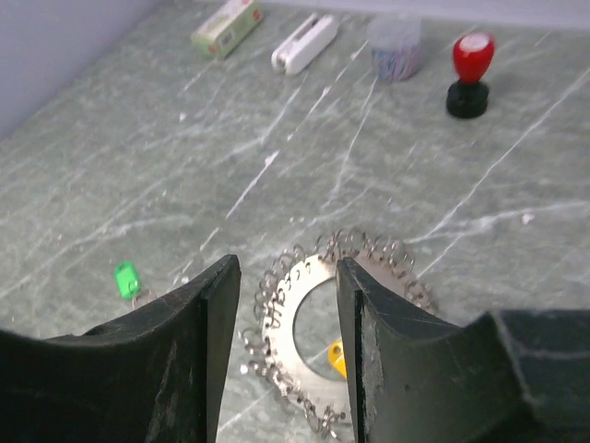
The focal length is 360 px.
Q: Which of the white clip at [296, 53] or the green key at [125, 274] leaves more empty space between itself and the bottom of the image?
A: the white clip
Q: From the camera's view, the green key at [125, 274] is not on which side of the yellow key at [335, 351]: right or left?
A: right
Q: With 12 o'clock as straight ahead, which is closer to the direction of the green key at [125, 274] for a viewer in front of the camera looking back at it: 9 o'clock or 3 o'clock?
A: 3 o'clock
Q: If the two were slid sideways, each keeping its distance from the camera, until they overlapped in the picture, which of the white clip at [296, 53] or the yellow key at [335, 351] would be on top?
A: the yellow key
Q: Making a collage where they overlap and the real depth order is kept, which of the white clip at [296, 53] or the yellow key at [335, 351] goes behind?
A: the white clip
